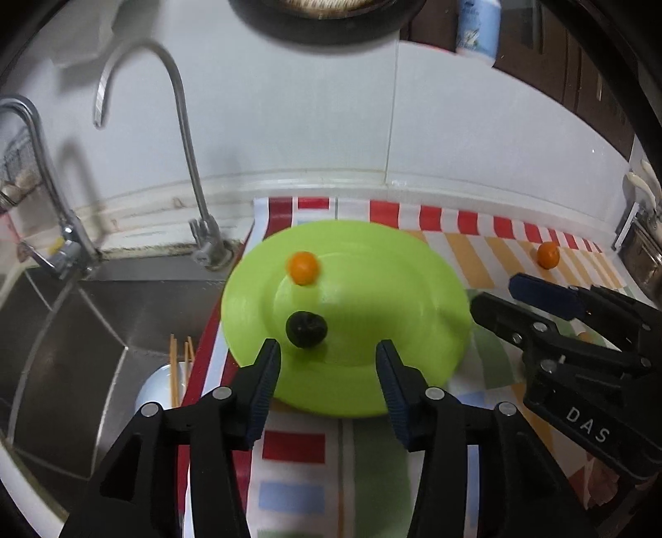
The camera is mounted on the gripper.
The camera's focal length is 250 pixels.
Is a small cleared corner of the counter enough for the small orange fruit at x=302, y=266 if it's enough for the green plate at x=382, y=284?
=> Yes.
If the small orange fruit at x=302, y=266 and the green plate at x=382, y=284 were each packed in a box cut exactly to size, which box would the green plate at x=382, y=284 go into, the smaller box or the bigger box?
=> The bigger box.
